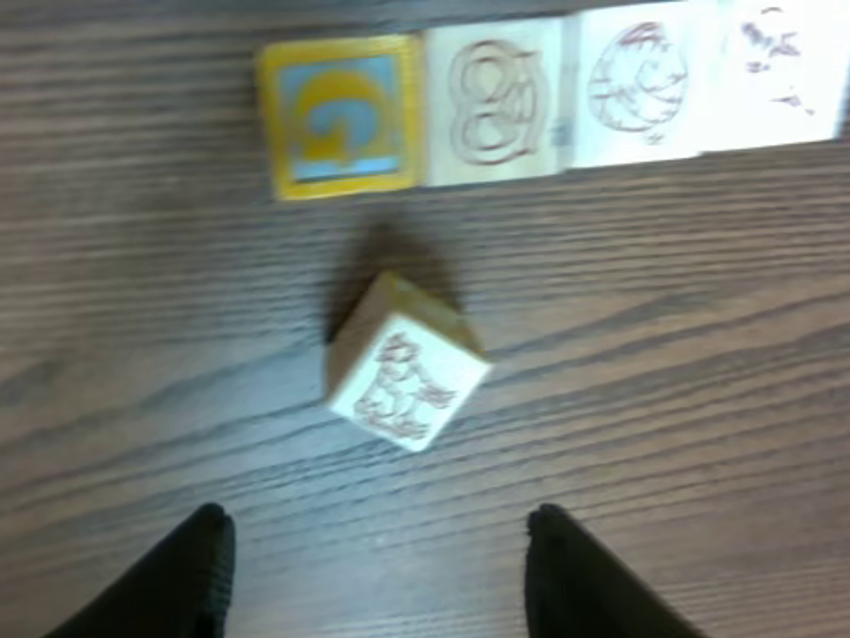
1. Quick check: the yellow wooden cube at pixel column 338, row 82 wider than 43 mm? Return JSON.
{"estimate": false}
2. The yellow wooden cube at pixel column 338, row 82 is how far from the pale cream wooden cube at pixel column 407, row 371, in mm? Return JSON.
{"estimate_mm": 65}
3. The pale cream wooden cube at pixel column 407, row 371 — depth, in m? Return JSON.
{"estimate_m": 0.140}
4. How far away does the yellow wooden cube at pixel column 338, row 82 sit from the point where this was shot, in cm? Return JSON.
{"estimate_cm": 11.3}
